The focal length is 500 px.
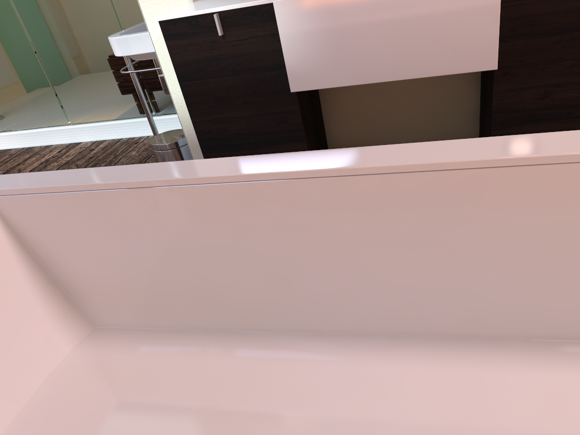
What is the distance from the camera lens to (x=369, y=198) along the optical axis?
88 centimetres

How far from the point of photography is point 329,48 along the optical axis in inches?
59.9

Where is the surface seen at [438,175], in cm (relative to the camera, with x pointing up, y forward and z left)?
(10, 83, -24)

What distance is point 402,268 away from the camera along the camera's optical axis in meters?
0.95

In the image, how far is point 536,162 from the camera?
0.78 m

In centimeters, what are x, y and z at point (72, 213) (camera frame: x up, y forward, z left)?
(5, 106, 46)

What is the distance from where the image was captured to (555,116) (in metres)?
1.58

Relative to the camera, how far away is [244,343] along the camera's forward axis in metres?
1.08

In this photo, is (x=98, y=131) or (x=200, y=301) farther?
(x=98, y=131)

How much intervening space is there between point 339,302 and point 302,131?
91 centimetres

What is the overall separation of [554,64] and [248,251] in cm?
113

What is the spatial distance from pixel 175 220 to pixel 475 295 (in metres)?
0.60

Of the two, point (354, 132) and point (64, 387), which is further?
point (354, 132)

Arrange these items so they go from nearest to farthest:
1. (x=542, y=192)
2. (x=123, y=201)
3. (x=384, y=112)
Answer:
(x=542, y=192)
(x=123, y=201)
(x=384, y=112)

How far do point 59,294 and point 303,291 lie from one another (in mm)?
594

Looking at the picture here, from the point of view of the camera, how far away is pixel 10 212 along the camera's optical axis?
109 centimetres

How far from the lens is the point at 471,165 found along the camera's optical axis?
805mm

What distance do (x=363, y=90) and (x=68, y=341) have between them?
4.76 feet

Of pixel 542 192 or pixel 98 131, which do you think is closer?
pixel 542 192

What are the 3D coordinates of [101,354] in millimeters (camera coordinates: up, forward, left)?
(-264, 1131, 426)

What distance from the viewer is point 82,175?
1048 millimetres

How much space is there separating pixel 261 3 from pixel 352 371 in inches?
46.1

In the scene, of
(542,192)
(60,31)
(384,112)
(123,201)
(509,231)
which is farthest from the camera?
(60,31)
